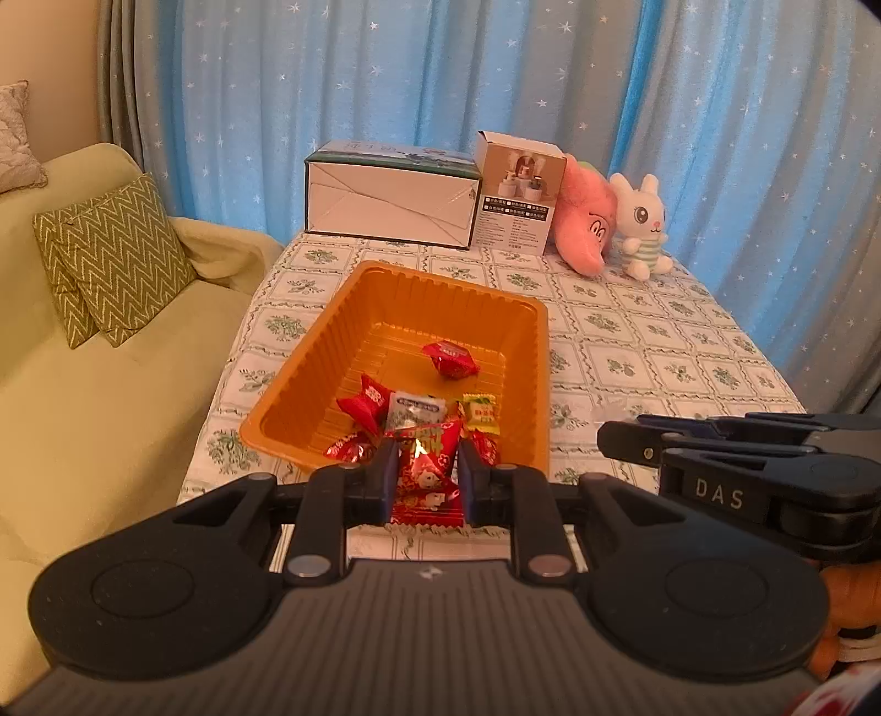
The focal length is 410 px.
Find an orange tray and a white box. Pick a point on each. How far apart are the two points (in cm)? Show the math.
Orange tray: at (374, 329), depth ≈ 46.3 cm
White box: at (374, 190), depth ≈ 59.4 cm
Difference in the image plane ≈ 22.2 cm
Depth difference = 59.4 − 46.3 = 13.1 cm
Distance = √(difference in the image plane² + depth difference²) = √(22.2² + 13.1²) = 25.8 cm
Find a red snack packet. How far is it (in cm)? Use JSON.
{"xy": [368, 408], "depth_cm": 33.4}
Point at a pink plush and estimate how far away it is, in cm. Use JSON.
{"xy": [585, 210], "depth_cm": 64.5}
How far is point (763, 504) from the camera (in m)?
0.087
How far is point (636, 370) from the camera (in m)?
0.469
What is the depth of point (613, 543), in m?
0.067
